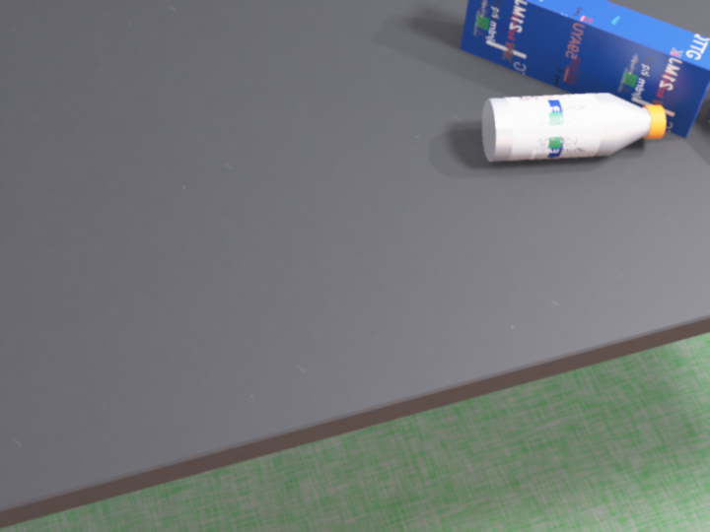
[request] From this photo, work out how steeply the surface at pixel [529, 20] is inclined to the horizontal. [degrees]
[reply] 90
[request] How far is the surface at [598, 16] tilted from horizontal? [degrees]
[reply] 0
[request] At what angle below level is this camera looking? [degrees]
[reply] 53
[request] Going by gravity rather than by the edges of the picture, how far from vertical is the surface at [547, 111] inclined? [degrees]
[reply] 77
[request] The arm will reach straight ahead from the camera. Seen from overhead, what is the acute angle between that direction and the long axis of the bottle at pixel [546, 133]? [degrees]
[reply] 80
